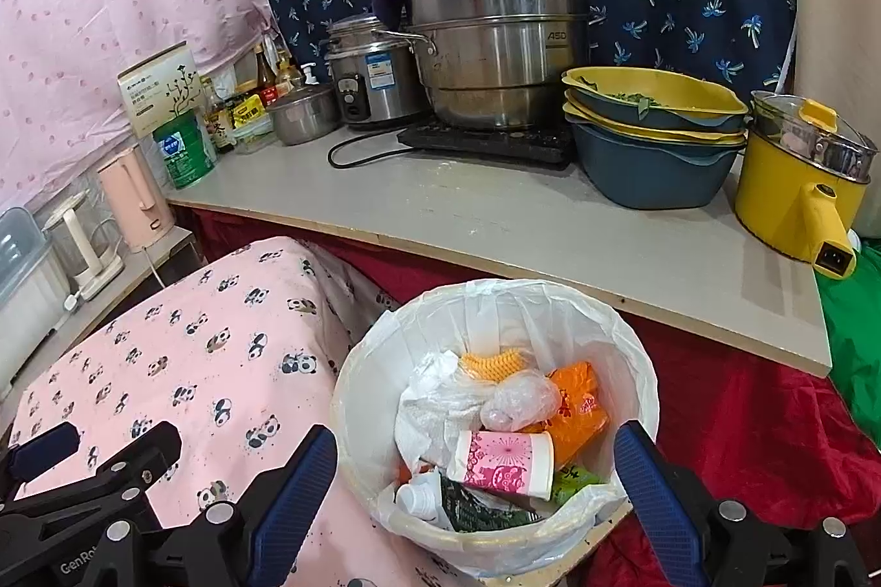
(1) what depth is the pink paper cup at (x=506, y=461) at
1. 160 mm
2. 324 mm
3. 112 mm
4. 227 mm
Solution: 2
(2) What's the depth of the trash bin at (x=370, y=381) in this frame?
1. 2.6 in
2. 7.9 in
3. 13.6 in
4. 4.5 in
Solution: 3
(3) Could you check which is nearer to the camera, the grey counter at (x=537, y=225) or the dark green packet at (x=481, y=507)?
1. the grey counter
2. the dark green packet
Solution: 2
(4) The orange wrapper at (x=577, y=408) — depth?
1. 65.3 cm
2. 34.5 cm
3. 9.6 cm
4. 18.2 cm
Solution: 2
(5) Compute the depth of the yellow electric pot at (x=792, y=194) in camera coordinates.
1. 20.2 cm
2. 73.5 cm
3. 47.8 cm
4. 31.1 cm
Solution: 4
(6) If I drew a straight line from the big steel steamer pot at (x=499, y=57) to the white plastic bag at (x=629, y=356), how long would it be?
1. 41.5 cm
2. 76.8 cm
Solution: 1
